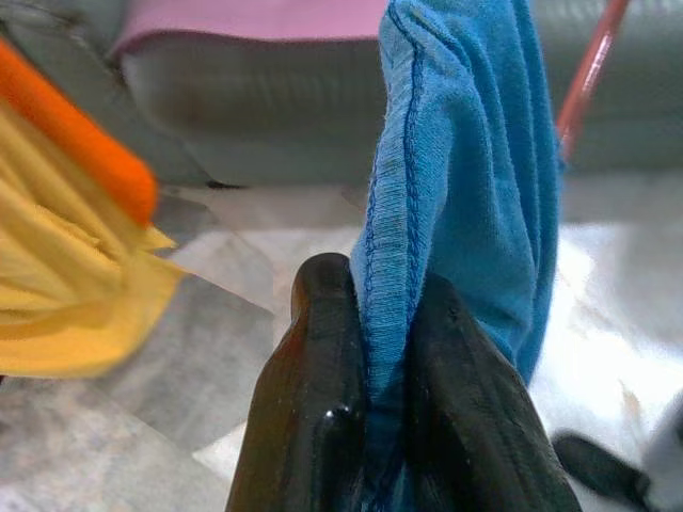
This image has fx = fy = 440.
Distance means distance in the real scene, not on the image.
The distance from the spot at [27, 238] to the spot at [634, 214] is 1.04 metres.
Going straight from the spot at [464, 238] to the spot at [79, 216] covers 0.57 metres.
The difference in camera distance, the spot at [634, 214] minus the spot at [27, 238], is 0.37 metres.
Subtracting the depth of the spot at [467, 376] from that of the spot at [197, 284] gives 0.87 metres.
